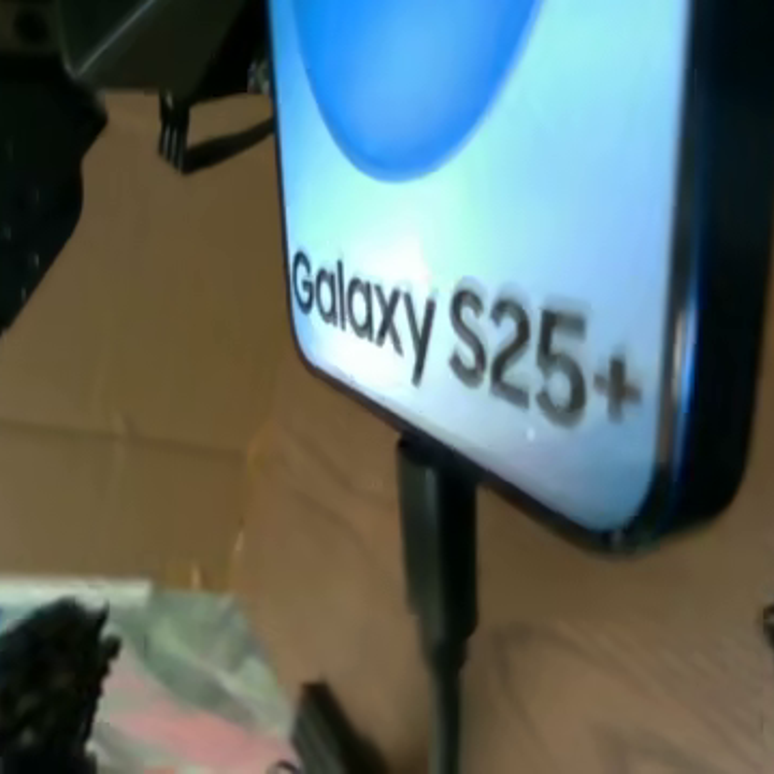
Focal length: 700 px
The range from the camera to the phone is 0.050 m.
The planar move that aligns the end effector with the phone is 0.009 m to the right and 0.066 m up.
